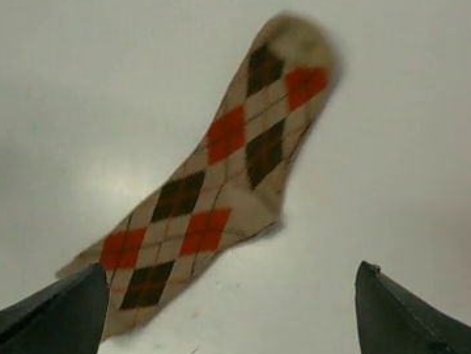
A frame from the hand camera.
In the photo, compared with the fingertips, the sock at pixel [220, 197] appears higher.
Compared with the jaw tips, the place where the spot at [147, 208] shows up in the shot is higher.
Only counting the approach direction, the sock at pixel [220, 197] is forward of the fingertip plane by 19 centimeters.
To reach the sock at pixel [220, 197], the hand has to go left.
